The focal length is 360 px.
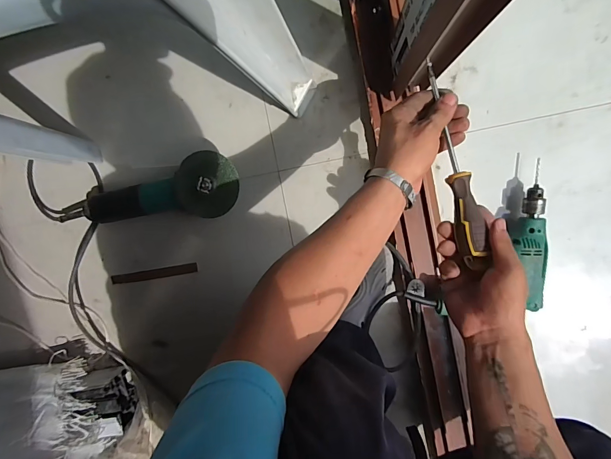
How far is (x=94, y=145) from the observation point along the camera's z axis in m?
0.626

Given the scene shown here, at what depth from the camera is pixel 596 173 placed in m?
0.555

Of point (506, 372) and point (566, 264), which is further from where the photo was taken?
point (566, 264)

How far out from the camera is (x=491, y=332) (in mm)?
353

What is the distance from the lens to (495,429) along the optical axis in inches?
13.08

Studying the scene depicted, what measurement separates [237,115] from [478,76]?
38.8 centimetres

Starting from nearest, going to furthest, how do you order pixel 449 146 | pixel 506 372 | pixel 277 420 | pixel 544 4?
1. pixel 277 420
2. pixel 506 372
3. pixel 449 146
4. pixel 544 4

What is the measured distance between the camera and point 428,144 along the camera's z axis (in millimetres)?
362

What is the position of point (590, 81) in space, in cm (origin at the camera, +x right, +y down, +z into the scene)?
(41.7, -21.6, 52.6)

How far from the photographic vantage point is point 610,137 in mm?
538

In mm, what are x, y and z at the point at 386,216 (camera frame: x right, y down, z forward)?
(80, -13, 353)

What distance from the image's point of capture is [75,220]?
66.3 cm

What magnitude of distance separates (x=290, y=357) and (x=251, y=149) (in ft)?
1.316

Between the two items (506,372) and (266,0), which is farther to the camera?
(506,372)

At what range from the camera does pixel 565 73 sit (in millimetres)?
536

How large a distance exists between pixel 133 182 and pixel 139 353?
12.81 inches

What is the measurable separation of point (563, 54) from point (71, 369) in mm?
963

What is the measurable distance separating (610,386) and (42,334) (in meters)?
1.027

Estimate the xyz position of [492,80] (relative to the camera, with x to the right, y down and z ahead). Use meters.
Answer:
(0.289, -0.230, 0.553)

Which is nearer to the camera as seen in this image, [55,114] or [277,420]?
[277,420]

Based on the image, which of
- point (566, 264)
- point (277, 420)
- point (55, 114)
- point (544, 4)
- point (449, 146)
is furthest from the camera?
point (55, 114)

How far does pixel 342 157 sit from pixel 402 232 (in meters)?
0.157

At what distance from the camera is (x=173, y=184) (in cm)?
54.2
